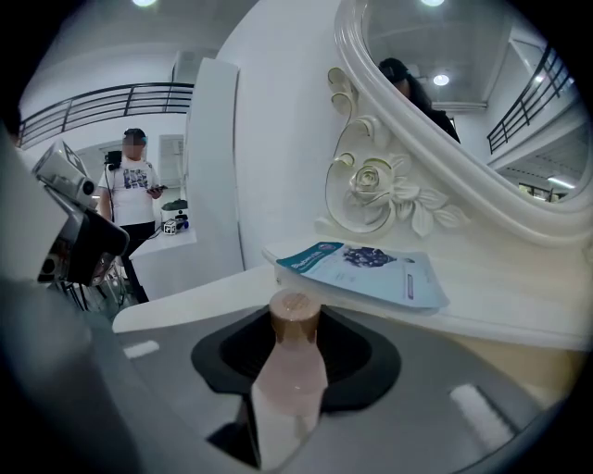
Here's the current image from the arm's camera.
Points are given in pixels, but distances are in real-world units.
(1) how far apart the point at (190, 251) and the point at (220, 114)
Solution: 77.6 cm
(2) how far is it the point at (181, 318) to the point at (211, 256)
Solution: 61.6 cm
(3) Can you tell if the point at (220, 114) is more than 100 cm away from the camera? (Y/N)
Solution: N
